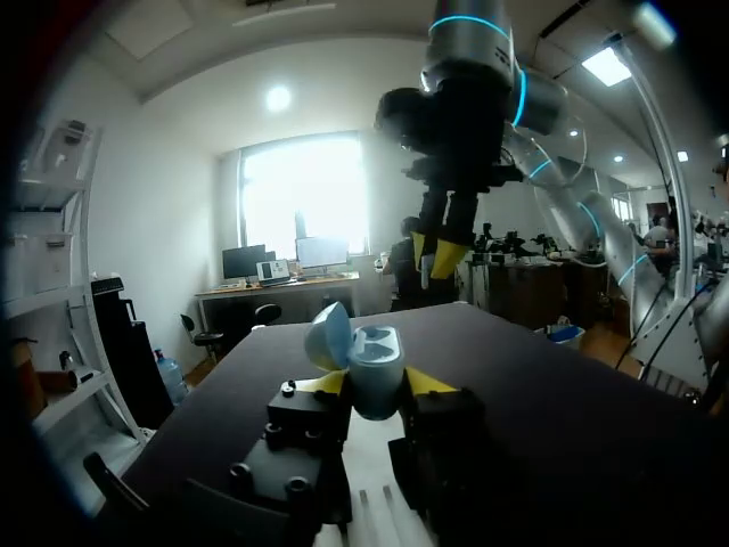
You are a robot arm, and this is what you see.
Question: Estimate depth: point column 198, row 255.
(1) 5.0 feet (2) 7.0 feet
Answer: (2)

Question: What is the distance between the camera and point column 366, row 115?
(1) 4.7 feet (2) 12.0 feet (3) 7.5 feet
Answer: (3)

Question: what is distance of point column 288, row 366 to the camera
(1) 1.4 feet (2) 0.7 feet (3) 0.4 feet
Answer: (1)

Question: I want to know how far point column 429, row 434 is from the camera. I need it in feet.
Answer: 0.2 feet

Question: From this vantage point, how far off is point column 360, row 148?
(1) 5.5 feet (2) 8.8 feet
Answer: (2)

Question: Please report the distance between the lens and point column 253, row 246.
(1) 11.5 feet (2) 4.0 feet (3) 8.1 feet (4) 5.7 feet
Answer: (3)

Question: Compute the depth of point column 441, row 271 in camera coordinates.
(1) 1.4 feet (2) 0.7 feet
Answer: (2)

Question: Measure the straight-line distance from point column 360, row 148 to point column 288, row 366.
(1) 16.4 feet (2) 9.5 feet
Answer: (2)

